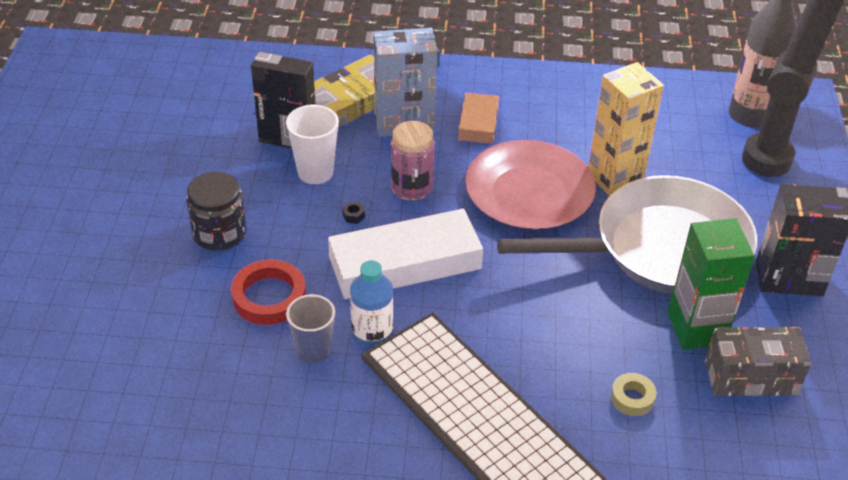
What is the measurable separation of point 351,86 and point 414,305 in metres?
0.486

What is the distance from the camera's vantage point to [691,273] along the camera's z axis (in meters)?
1.608

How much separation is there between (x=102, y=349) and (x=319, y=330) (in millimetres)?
325

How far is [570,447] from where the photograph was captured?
1.540 metres

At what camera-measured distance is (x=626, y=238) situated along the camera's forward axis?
1.829 m

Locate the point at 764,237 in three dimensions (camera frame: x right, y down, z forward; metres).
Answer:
(0.514, -0.004, 1.759)

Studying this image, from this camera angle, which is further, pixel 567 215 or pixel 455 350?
pixel 567 215

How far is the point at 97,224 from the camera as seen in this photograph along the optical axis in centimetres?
183.3

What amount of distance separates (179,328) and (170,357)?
0.177 ft

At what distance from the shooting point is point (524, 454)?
1.527m

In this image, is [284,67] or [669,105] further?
[669,105]

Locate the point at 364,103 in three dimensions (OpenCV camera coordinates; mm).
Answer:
(-103, -236, 2017)

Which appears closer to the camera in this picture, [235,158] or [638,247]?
[638,247]

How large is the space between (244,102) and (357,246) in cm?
45.1

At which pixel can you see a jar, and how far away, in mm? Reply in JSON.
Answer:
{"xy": [412, 160], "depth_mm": 1816}

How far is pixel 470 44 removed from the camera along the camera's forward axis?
3774 millimetres

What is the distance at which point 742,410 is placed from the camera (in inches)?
63.19

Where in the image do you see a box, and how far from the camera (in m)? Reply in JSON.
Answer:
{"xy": [409, 250], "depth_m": 1.744}

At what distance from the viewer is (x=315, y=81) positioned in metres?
2.036
